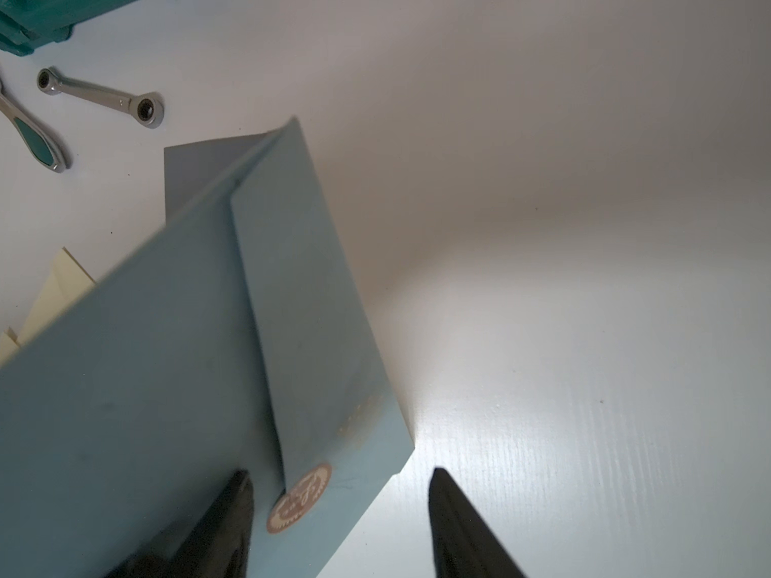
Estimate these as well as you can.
The lateral offset of the blue envelope from the gripper fingertips is 36 mm to the left.
The sideways and vertical offset from the gripper's axis to the round sticker is 15 mm to the left and 34 mm down.
Measured along the approach axis, the fingertips are short of the round sticker by 22 mm.
To aim directly at the blue envelope, the end effector must shift, in its own camera frame, up.
